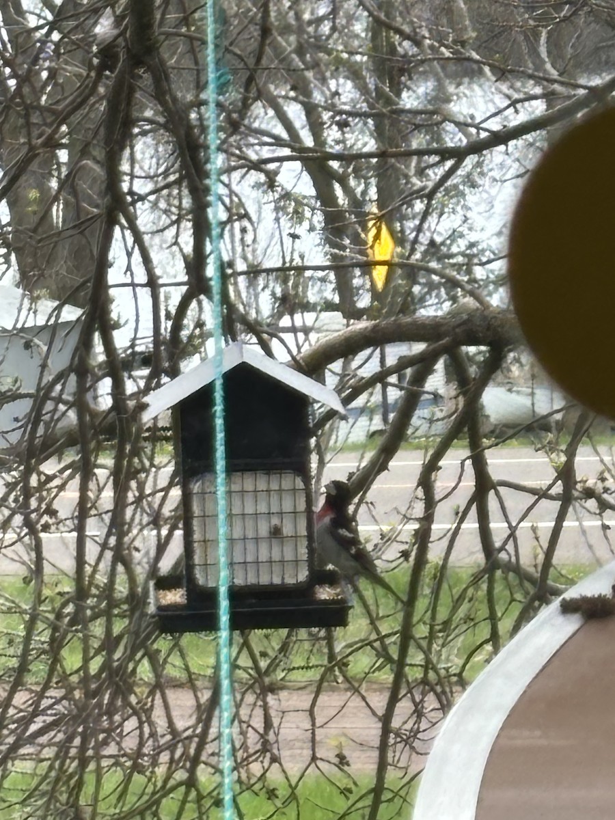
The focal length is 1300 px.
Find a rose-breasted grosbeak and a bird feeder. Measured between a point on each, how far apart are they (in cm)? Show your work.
Rose-breasted grosbeak: pixel (344, 540), depth ≈ 158.0 cm
Bird feeder: pixel (251, 497), depth ≈ 150.6 cm
Gap in the image plane ≈ 12.2 cm
Depth gap = 158.0 - 150.6 = 7.4 cm
Distance = √(gap in the image plane² + depth gap²) = √(12.2² + 7.4²) = 14.3 cm
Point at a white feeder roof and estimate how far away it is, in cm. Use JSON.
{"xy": [232, 361], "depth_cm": 140.6}
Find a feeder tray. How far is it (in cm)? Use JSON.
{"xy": [253, 606], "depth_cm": 144.2}
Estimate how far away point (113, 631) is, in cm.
186.4
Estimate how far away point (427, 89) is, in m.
1.83
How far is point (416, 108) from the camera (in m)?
1.83
